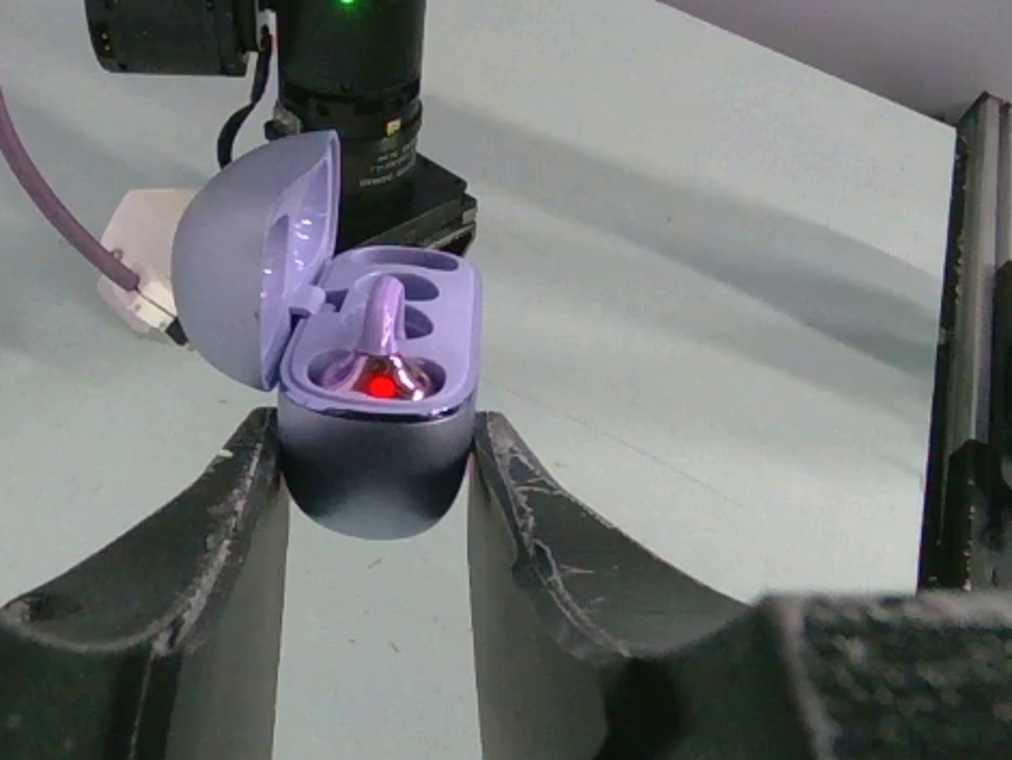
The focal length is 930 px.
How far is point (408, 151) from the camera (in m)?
0.38
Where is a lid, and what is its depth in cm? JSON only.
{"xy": [259, 222], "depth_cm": 12.0}
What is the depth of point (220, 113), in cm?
57.6
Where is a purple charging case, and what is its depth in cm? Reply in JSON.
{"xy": [272, 298], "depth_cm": 11.9}
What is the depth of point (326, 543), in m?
0.09
